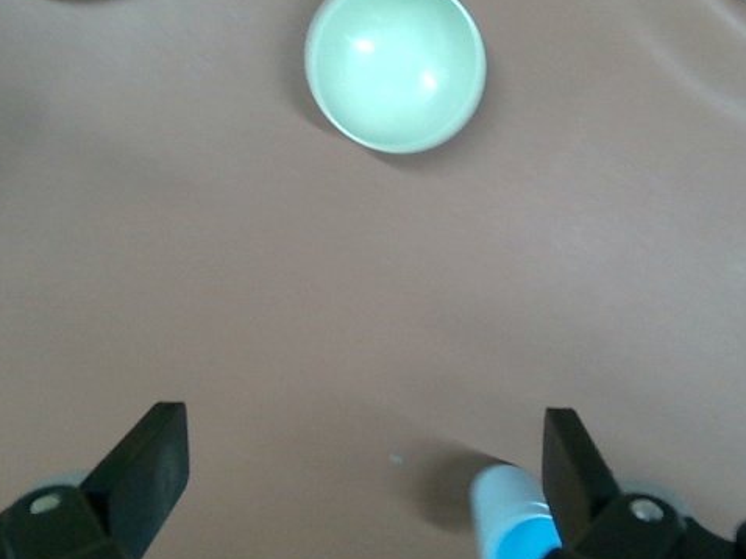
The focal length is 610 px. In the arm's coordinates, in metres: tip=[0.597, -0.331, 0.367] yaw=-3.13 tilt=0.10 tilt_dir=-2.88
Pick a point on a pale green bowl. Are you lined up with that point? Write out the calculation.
Pale green bowl: at (394, 47)
Where the gripper would land: (351, 257)
Offset right in the image ≈ 0.039 m
Offset up in the image ≈ 0.178 m
Image right, in the arm's axes = (cos(yaw), sin(yaw)) = (cos(-3.13), sin(-3.13)) = (-1.000, -0.012)
Image up, in the arm's axes = (-sin(yaw), cos(yaw)) = (0.012, -1.000)
Move = offset right × image right + offset up × image up = 0.039 × (-1.000, -0.012) + 0.178 × (0.012, -1.000) = (-0.037, -0.178) m
New position = tip + move = (0.597, -0.331) + (-0.037, -0.178) = (0.560, -0.509) m
Length of the move = √((-0.037)² + (-0.178)²) = 0.182 m
Lined up (within 0.02 m)? 0.182 ≥ 0.02, so no
